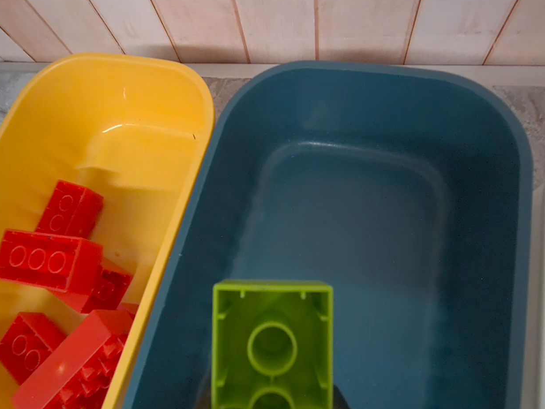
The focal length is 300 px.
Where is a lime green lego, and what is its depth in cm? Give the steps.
Pixel: (271, 376)
Opposite edges: (211, 392), (332, 393)
Size in pixels = sqrt((332 - 211)^2 + (393 - 392)^2) = 121 px
True size ≈ 3.0 cm
Distance from the camera = focal length * true size / size in pixels = 300 * 3.0 / 121 = 7.4 cm
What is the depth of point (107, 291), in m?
0.21
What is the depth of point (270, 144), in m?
0.22
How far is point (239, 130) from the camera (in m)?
0.19
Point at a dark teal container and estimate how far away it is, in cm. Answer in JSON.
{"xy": [476, 229], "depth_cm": 18.0}
